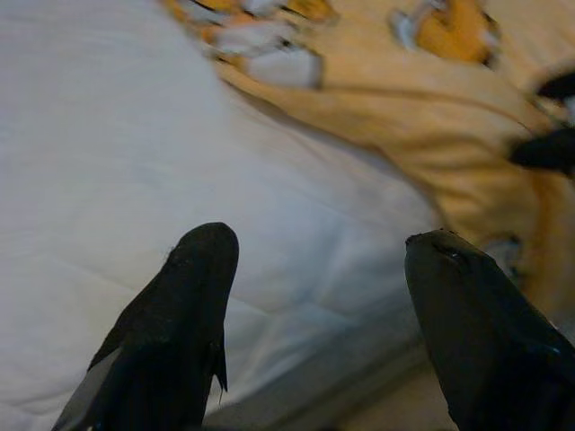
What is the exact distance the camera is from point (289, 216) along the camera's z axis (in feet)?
0.988

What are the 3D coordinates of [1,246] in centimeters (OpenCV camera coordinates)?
(-24.1, 2.5, 30.3)

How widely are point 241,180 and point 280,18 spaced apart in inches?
8.41

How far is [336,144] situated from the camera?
12.79 inches

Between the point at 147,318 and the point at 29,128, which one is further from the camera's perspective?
the point at 29,128

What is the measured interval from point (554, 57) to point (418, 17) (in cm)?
13.7

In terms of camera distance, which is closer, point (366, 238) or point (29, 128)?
point (366, 238)

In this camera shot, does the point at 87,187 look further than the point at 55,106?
No

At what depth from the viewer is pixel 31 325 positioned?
0.879 feet

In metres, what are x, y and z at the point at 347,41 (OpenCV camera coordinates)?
(0.048, -0.147, 0.306)

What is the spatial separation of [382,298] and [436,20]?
0.291 m

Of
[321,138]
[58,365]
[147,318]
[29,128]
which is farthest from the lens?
[29,128]

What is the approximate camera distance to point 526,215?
0.923ft

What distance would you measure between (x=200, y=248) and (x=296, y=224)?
0.217m

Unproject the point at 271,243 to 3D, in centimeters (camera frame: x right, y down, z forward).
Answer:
(-1.5, 2.2, 29.3)

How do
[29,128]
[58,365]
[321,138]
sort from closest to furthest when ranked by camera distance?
[58,365] → [321,138] → [29,128]

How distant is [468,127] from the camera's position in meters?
0.252

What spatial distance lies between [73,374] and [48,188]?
0.173 m

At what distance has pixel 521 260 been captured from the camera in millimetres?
318

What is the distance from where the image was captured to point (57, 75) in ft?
1.466

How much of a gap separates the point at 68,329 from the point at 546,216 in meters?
0.375

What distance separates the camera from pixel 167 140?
35.0cm

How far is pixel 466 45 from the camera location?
348 mm
